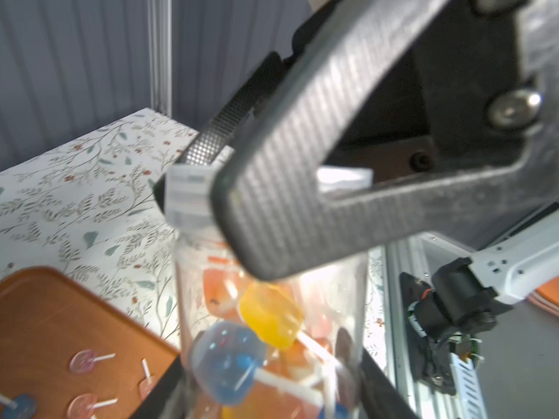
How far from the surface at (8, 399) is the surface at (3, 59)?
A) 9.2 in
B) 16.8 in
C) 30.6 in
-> B)
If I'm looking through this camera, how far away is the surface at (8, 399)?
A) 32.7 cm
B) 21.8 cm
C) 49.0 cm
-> B)
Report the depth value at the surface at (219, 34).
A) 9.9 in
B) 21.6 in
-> B)
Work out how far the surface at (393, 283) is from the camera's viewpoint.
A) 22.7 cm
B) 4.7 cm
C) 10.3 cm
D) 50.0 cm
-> D)
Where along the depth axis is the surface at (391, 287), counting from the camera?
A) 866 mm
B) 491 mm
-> B)
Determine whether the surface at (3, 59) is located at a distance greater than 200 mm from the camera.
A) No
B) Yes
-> B)
